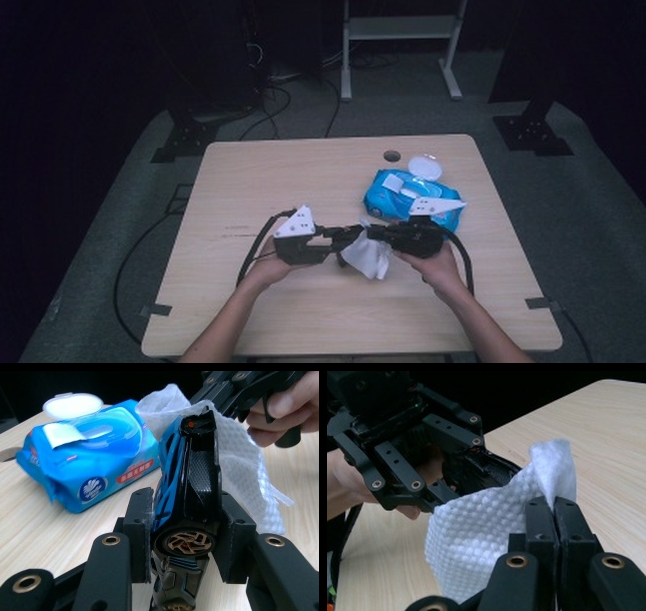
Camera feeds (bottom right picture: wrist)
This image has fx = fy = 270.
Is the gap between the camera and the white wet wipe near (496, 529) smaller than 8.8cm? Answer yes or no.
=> no
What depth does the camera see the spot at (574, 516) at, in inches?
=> Approximately 3.4in.
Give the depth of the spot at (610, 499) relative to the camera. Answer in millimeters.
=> I'd say 278mm.
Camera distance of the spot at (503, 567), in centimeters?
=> Estimated at 6.5cm.
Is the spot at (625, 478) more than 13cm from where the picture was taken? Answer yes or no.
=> yes
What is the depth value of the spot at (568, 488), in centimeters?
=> Its depth is about 12.9cm.
